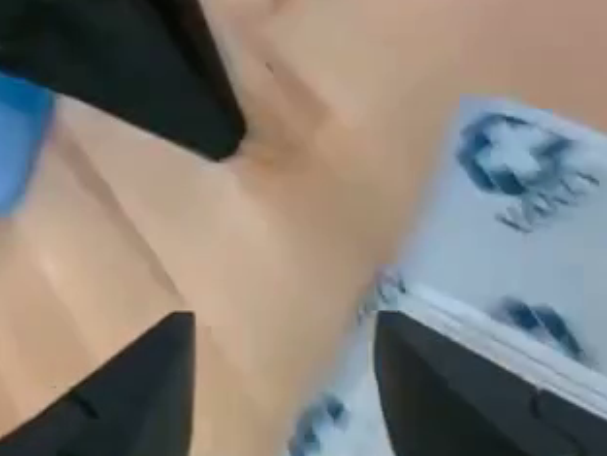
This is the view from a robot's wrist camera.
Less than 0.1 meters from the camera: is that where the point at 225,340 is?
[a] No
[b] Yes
[a]
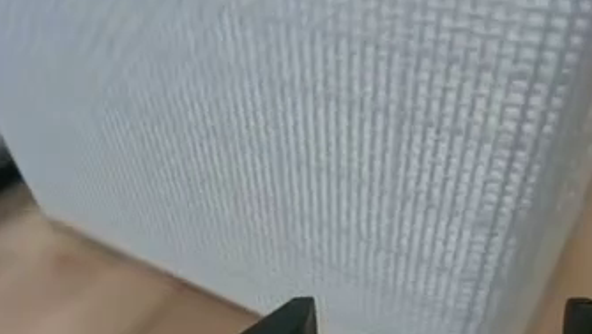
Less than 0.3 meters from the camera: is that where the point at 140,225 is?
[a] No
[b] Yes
[b]
